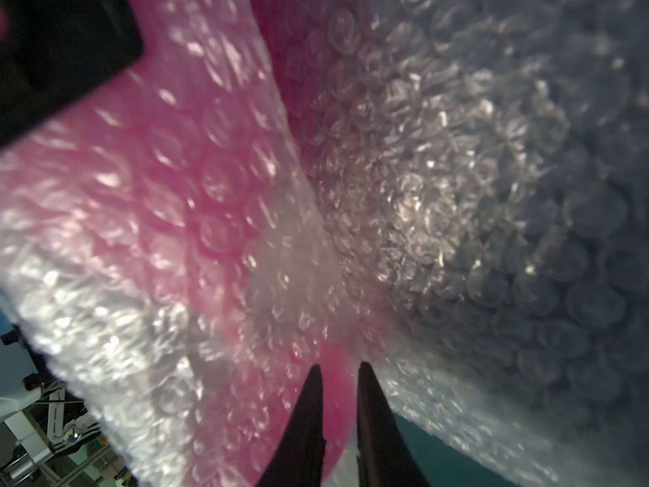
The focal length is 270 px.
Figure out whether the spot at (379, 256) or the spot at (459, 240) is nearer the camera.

spot at (459, 240)

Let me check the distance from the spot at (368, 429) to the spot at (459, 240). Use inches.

2.0

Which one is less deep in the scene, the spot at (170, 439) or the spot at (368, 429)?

spot at (368, 429)

